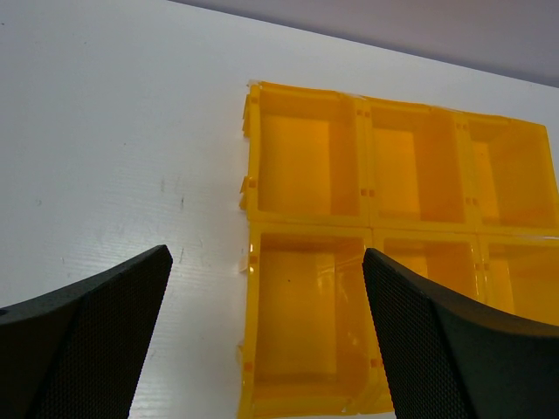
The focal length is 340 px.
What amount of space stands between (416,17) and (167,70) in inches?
12.72

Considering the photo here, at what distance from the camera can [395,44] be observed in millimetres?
482

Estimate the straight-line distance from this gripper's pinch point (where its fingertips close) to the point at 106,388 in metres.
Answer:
0.076

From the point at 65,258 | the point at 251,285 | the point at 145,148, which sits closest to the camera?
the point at 251,285

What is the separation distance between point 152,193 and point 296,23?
29.7cm

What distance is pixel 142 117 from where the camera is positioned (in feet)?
1.284

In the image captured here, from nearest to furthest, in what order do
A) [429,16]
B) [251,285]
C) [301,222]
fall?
[251,285], [301,222], [429,16]

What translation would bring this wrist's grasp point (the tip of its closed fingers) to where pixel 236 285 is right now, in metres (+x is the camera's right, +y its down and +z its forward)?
(-0.040, 0.061, 0.219)

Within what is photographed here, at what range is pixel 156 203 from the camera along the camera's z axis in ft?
1.220

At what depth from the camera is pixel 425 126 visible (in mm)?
428

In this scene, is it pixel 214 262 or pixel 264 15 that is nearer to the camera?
pixel 214 262

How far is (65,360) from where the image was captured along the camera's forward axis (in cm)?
7.9

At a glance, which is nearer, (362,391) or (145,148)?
(362,391)

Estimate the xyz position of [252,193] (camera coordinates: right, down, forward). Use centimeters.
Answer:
(-2.4, -1.7, 31.6)

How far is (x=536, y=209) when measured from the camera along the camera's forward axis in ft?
1.322

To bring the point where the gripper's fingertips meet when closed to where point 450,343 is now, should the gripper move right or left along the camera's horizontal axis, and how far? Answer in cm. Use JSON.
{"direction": "right", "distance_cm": 4.4}

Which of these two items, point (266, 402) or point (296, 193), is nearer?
point (266, 402)

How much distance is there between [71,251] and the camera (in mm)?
344

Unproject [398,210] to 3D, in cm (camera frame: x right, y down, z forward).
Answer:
(14.9, -0.1, 42.4)

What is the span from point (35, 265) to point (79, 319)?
0.316 meters

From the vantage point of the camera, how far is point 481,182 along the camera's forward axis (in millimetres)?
462

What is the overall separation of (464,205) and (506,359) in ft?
1.122

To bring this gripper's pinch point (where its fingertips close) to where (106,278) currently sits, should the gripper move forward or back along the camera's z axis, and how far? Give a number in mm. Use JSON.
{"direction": "back", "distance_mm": 44}

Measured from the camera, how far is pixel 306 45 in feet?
1.503

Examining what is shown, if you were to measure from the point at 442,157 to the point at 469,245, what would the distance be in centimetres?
10.9

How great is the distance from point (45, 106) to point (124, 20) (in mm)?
143

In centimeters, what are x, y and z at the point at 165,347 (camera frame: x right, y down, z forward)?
(-11.3, 13.6, 34.0)
